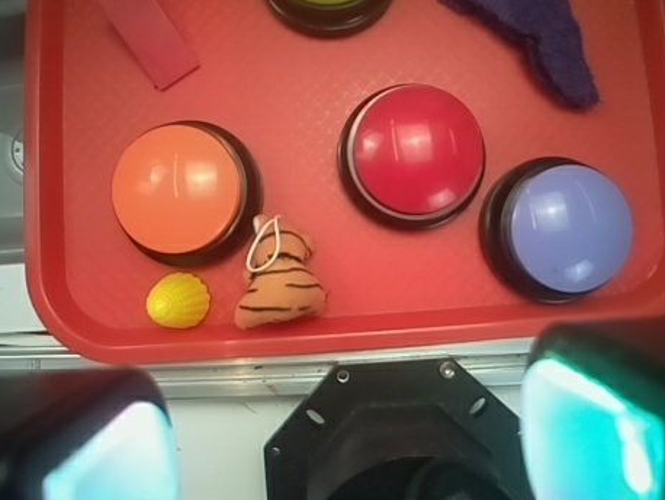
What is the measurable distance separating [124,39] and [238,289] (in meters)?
0.185

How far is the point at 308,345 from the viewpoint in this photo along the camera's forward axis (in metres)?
0.297

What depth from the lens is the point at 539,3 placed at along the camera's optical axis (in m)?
0.293

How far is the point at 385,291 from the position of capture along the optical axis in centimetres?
30.9

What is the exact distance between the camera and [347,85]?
0.311m

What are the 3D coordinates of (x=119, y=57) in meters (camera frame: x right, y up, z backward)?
(-0.144, 0.129, -0.317)

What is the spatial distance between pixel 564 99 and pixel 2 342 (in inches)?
16.27

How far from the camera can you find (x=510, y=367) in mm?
301

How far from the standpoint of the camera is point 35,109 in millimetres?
306

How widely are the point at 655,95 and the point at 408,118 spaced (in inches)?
6.95

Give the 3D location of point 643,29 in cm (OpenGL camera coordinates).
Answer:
(21.3, 15.1, -30.0)

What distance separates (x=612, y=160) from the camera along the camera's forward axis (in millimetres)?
303

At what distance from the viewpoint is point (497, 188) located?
29.5 centimetres

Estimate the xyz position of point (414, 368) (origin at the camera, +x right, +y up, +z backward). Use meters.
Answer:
(0.049, -0.072, -0.291)

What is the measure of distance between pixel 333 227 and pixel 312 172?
3.8cm

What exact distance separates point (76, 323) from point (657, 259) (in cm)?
38.1

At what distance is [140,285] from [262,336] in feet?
0.289

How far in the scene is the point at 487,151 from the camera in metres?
0.306
